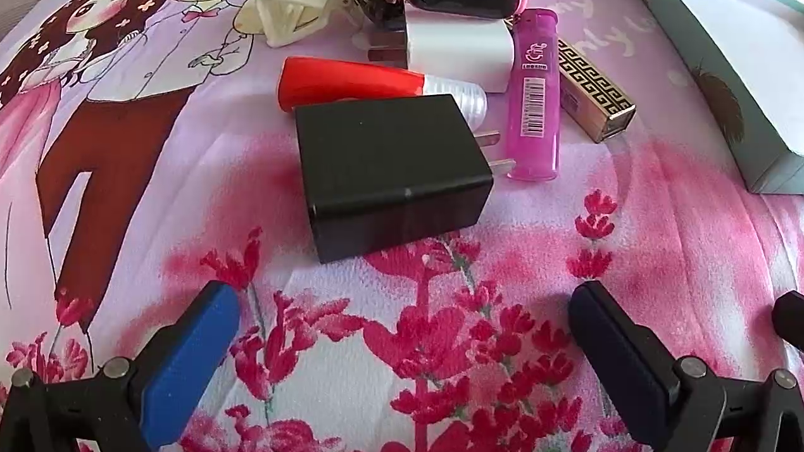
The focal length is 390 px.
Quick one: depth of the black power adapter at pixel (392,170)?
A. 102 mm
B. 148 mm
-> A.
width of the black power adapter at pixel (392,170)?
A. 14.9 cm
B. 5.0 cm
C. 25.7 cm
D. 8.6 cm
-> B.
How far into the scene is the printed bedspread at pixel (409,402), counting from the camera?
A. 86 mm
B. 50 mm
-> A.
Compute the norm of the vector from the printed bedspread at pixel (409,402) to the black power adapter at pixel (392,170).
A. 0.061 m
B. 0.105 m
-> A.
